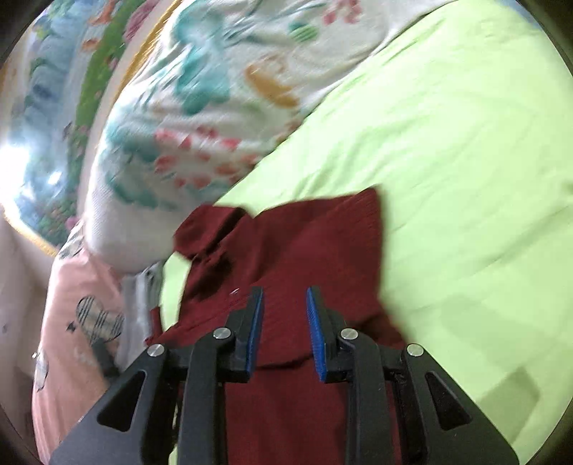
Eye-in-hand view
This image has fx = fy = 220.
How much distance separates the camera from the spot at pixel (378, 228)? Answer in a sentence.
Looking through the camera, the spot at pixel (378, 228) is about 7.6 inches away.
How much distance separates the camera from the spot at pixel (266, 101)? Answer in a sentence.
Looking through the camera, the spot at pixel (266, 101) is about 14.5 inches away.
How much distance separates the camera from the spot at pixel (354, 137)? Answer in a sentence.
Looking through the camera, the spot at pixel (354, 137) is about 10.5 inches away.
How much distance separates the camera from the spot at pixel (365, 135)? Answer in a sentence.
Looking through the camera, the spot at pixel (365, 135) is about 9.9 inches away.
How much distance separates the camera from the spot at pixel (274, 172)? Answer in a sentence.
Looking through the camera, the spot at pixel (274, 172) is about 15.5 inches away.
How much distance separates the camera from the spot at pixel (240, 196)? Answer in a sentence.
Looking through the camera, the spot at pixel (240, 196) is about 17.7 inches away.
